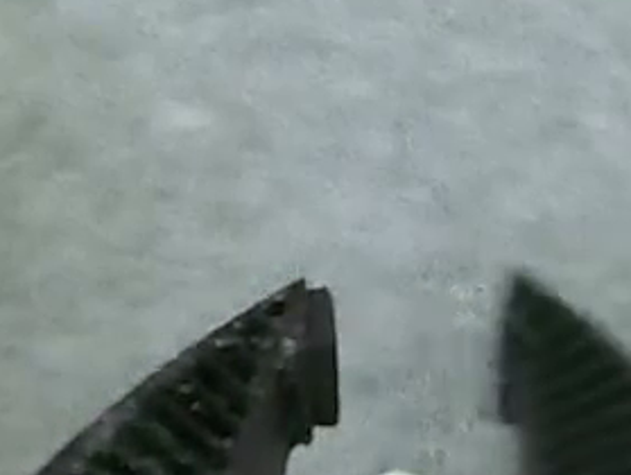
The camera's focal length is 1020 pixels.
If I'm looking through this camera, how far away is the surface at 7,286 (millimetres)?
255
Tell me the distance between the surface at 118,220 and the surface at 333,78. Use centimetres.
7.4
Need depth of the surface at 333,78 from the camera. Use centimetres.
29.3
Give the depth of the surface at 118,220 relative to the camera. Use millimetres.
266
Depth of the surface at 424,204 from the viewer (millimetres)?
289
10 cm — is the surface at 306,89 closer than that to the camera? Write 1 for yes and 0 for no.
0
